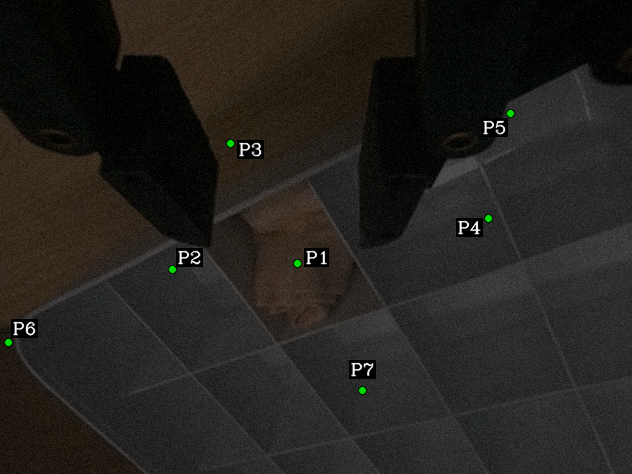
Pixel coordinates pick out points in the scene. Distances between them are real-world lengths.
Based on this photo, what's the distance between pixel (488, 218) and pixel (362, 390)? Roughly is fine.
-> 5 inches
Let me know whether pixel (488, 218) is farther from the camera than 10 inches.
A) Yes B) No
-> B
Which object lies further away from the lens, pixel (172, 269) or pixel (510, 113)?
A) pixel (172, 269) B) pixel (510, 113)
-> A
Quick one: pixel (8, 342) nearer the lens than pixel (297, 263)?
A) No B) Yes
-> A
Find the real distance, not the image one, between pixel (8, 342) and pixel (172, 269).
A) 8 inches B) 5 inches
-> A
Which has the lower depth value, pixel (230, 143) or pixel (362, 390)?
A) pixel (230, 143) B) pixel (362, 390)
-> A
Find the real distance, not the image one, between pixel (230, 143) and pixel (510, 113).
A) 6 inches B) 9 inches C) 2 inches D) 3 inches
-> A
